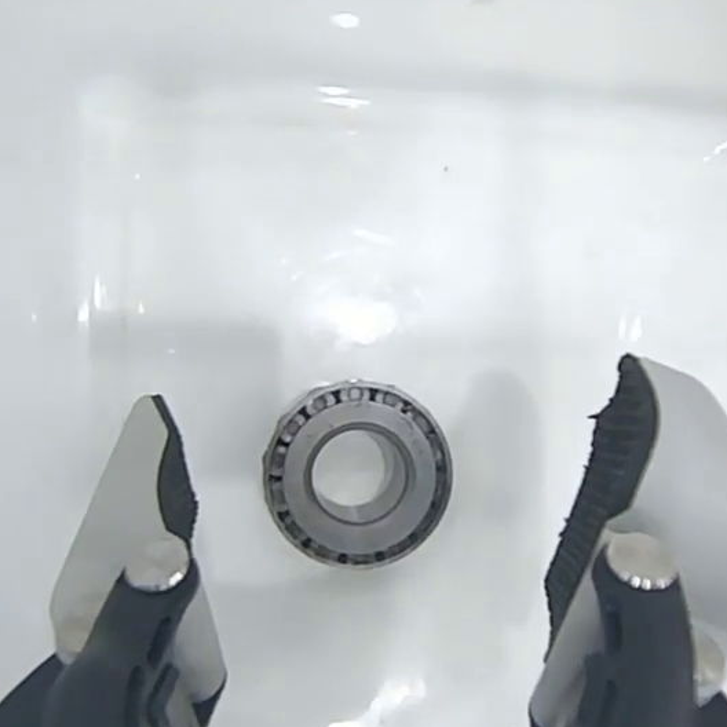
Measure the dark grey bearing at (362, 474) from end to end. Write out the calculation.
True size ≈ 3.8 cm
Endpoints: (263, 474), (450, 474)
Size in pixels = 450 − 263 = 187 px
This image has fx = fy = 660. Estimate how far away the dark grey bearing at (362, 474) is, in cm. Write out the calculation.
Distance from the camera = focal length × true size / size in pixels = 660 × 3.8 / 187 = 13.4 cm
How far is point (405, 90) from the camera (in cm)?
14.2
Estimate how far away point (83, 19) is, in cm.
13.2
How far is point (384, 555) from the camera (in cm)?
13.5
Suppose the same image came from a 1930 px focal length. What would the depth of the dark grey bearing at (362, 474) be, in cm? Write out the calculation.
Distance from the camera = focal length × true size / size in pixels = 1930 × 3.8 / 187 = 39.2 cm
